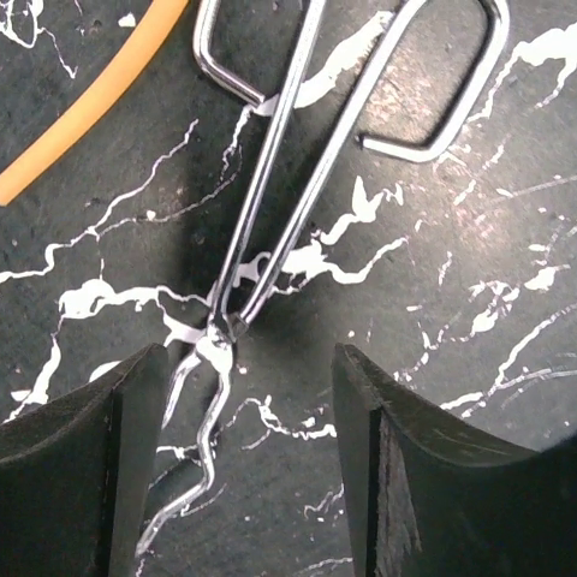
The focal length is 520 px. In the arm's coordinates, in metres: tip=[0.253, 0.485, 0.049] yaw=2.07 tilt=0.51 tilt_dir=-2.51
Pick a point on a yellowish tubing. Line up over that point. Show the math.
Yellowish tubing: at (82, 116)
Where the gripper would land: (254, 319)
Error right in the image ≈ -0.047 m
Error up in the image ≈ 0.064 m
Image right, in the arm's axes = (cos(yaw), sin(yaw)) = (cos(2.07), sin(2.07)) = (-0.479, 0.878)
Image up, in the arm's axes = (-sin(yaw), cos(yaw)) = (-0.878, -0.479)
Move = error right × image right + error up × image up = -0.047 × (-0.479, 0.878) + 0.064 × (-0.878, -0.479) = (-0.034, -0.072) m
Target = tip + move = (0.253, 0.485) + (-0.034, -0.072) = (0.219, 0.413) m
Distance to move = √((-0.034)² + (-0.072)²) = 0.080 m
Lined up already (within 0.02 m)? 0.080 ≥ 0.02, so no
